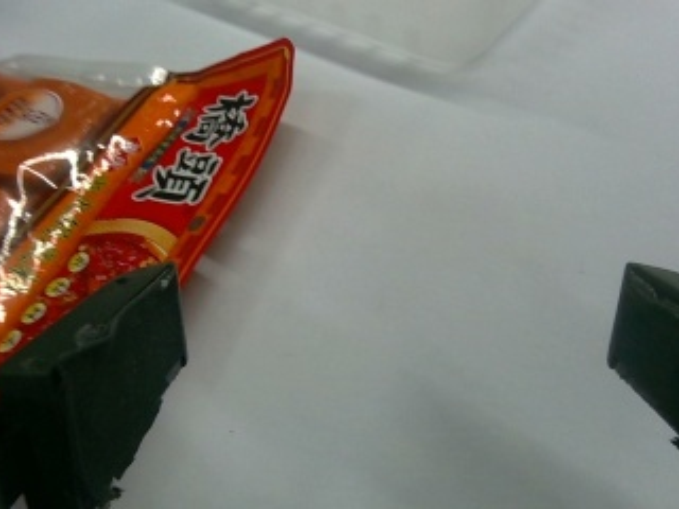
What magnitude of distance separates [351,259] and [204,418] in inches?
3.00

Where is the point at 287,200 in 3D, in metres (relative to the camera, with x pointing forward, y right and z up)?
(0.202, -0.022, 0.024)

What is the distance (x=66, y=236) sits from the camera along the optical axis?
0.185m

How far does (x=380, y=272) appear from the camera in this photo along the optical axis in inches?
6.89

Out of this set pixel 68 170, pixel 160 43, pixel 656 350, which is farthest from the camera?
pixel 160 43

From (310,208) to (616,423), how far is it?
0.134 metres

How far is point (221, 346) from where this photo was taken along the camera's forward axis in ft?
0.542

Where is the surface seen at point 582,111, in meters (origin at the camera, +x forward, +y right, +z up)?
(0.212, 0.114, 0.067)

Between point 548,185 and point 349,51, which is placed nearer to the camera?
point 548,185

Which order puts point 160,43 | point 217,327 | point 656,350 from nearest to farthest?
point 656,350 → point 217,327 → point 160,43

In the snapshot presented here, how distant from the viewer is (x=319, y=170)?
0.687ft

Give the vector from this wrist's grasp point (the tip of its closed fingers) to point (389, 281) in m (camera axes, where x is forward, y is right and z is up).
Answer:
(0.061, 0.006, -0.004)

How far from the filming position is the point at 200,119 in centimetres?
21.6

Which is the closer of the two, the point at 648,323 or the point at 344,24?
the point at 648,323

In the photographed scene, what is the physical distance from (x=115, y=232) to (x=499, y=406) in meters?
0.154

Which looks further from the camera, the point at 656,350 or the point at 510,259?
the point at 510,259

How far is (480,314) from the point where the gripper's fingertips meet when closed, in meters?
0.063

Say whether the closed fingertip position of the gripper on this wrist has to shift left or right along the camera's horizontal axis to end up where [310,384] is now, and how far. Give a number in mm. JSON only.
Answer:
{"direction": "left", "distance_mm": 22}

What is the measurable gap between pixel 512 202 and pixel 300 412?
11.7 cm

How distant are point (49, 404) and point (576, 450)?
13.6cm

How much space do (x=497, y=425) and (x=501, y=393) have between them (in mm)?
10

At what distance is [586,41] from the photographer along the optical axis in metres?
0.242

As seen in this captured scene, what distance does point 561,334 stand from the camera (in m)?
0.154

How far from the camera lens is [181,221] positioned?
176 mm

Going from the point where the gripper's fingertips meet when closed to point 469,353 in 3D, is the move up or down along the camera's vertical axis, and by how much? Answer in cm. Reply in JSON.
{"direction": "down", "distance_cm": 2.7}

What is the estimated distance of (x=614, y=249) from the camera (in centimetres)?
16.9

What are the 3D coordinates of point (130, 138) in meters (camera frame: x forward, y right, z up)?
(0.211, -0.094, 0.052)
